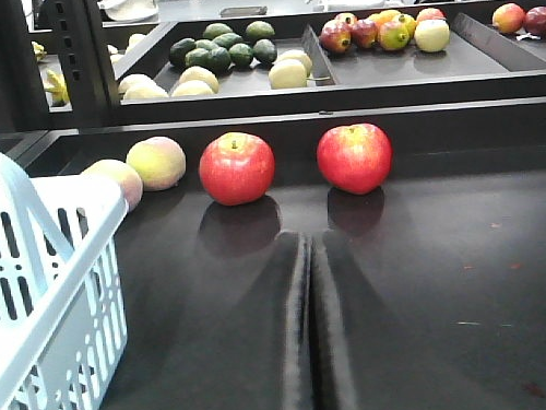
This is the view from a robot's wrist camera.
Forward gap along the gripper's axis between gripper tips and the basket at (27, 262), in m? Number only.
0.173
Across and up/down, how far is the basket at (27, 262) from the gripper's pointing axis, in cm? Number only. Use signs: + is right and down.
-16.3, 11.3
